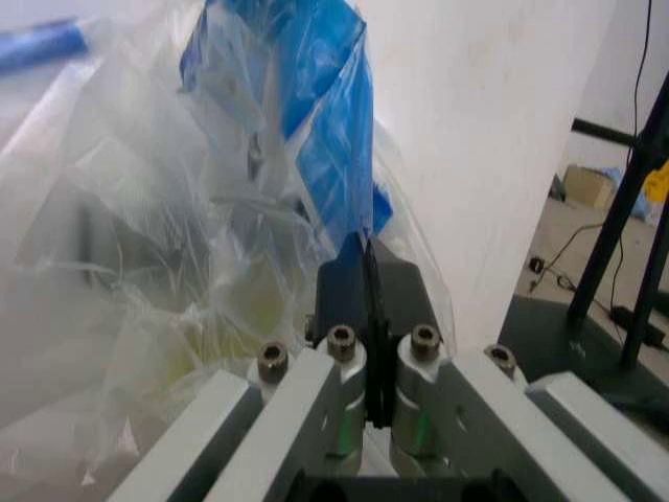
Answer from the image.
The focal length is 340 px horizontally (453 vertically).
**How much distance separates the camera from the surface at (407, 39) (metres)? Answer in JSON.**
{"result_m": 0.340}

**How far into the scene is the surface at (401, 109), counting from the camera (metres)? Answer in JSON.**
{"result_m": 0.364}

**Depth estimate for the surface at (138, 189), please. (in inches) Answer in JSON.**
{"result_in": 8.6}

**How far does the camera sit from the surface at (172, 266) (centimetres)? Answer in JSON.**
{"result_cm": 23.7}

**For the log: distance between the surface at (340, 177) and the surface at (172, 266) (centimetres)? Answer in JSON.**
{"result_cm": 15.1}

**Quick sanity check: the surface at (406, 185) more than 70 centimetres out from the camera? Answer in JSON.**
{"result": false}

